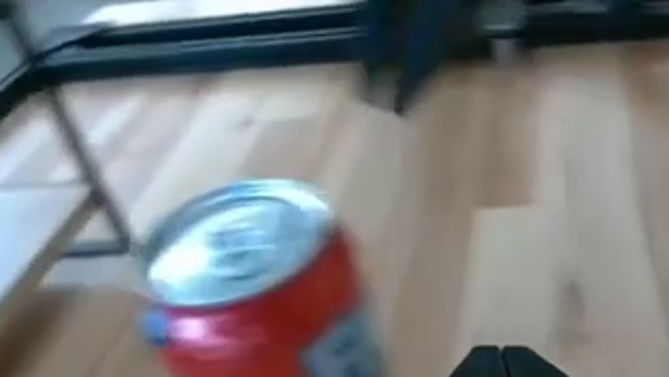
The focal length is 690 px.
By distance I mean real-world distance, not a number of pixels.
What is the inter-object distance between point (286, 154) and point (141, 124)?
144mm

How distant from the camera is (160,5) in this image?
2.531 feet

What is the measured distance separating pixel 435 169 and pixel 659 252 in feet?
0.488

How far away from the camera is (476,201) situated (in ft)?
1.278

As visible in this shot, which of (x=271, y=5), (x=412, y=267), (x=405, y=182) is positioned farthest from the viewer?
(x=271, y=5)

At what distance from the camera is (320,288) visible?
189mm

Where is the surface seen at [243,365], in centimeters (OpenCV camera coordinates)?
(-2.4, 4.8, 18.8)

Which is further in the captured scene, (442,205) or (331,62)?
(331,62)

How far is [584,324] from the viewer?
295 millimetres

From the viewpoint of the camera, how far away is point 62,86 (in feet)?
2.175

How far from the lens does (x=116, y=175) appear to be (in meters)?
0.508

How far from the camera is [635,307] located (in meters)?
0.296

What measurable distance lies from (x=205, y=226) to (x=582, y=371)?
169 millimetres

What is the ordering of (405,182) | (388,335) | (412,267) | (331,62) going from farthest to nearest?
(331,62) > (405,182) > (412,267) > (388,335)

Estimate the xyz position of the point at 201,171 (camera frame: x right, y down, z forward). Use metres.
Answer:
(-0.087, -0.010, 0.486)

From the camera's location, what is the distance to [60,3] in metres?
3.918

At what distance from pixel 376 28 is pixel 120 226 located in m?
0.247

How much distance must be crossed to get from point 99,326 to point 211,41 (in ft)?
1.056

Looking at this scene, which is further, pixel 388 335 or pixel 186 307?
pixel 388 335

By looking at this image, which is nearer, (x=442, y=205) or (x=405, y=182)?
(x=442, y=205)

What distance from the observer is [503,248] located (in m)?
0.351

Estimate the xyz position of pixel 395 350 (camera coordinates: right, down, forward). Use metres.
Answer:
(0.028, 0.074, 0.312)
